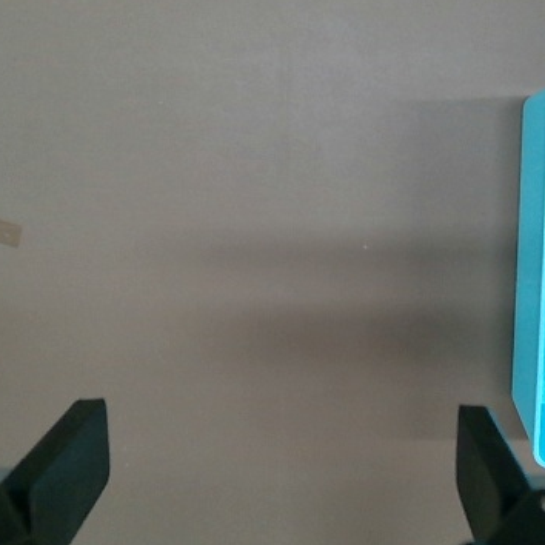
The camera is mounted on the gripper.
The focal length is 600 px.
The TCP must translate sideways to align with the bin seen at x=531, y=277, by 18.9 centimeters right.
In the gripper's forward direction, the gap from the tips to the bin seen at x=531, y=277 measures 34.1 centimeters.
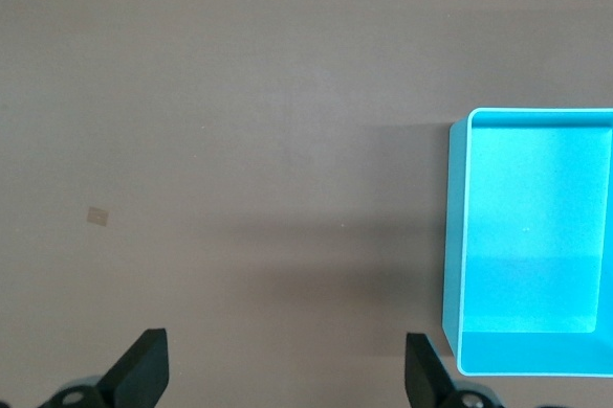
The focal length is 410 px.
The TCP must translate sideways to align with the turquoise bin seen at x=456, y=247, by 18.8 centimeters right.
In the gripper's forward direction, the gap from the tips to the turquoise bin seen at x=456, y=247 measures 33.8 centimeters.
